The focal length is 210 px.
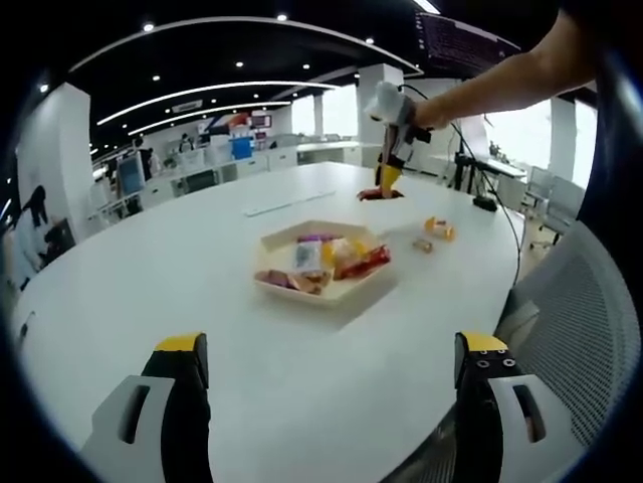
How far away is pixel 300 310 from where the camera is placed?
10.25 inches

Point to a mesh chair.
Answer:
(563, 332)

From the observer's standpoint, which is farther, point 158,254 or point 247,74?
point 247,74

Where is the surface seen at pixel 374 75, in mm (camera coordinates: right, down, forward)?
(949, -3526, 3360)

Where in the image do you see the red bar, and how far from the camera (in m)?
(380, 195), 0.394 m

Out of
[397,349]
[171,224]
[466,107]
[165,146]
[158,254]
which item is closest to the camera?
[397,349]

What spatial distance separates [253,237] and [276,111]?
269.48 inches

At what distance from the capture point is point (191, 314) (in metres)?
0.24

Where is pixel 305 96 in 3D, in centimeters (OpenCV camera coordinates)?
(-70.8, -452.0, 533.8)

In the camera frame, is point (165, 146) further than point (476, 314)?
Yes

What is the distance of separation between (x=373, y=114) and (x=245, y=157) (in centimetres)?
237.2

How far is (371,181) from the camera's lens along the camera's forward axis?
0.84 meters

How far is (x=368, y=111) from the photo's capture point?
0.34m

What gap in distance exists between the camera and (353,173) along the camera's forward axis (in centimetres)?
99.7

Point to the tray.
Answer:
(332,294)

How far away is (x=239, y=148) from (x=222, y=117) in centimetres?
446.8

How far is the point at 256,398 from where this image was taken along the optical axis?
0.504 feet

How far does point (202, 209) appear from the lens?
0.65 m

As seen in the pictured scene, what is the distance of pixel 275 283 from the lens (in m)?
0.28

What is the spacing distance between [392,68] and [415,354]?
16.491 ft
